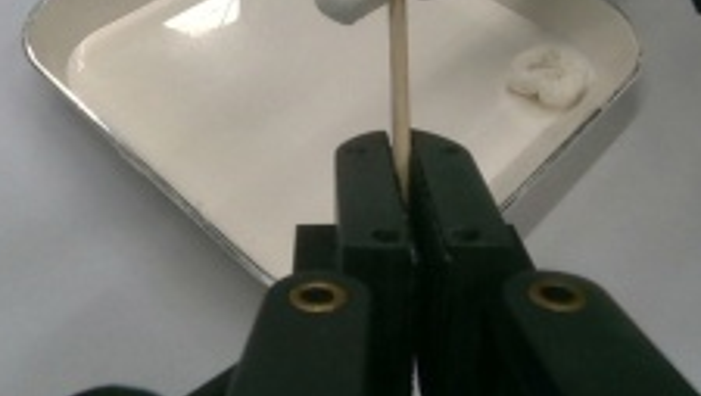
Range to pixel <440, 54>, in centimeters? Number only. -> 22.5
the depth at pixel <60, 144>, in centimeters? Number only. -> 19.3
Of the two, pixel <144, 378> and pixel <160, 107>, which one is farther back? -> pixel <160, 107>
Along the viewing direction, how far away is pixel <257, 35>, in centimeters? Number only. -> 22.5
Distance of pixel <207, 313> from camera < 30 centimeters? (yes/no) -> Yes.
For this image, determine the depth of pixel <29, 4>. Use centimeters. Number only. -> 23.0
